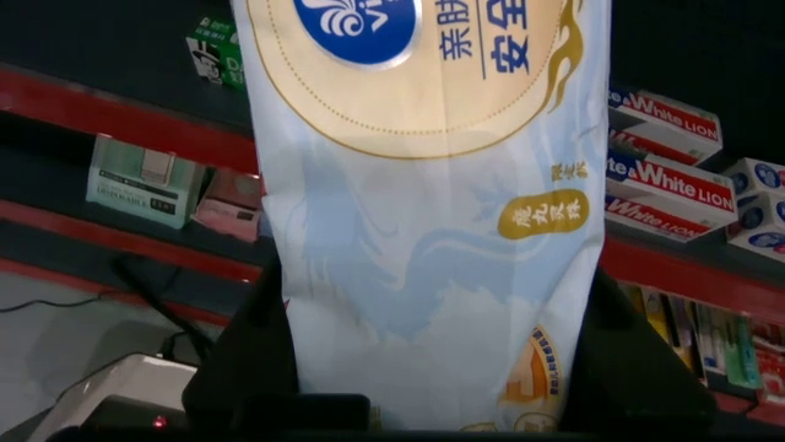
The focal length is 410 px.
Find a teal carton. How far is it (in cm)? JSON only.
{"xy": [142, 182], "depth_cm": 69.7}
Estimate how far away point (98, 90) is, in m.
0.352
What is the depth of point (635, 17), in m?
0.457
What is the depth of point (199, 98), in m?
0.358
